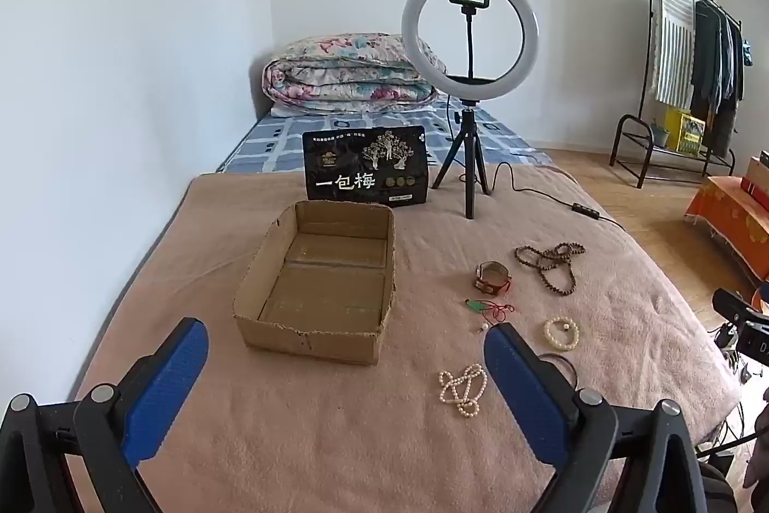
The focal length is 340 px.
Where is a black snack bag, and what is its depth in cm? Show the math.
Location: (379, 164)
Opposite edges: (305, 171), (427, 165)
Apparent span = √((427 - 305)² + (171 - 165)²) = 122 px
Actual span ≈ 23.3 cm
Depth = focal length × actual span / apparent span = 340 × 23.3 / 122 = 64.9 cm
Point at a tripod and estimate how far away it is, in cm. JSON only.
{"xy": [467, 137], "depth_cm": 59.8}
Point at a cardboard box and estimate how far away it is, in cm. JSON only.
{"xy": [314, 293], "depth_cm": 45.3}
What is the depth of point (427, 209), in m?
0.642
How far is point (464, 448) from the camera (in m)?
0.262
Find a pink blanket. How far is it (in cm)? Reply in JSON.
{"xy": [357, 454], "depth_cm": 27.0}
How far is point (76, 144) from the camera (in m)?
0.357
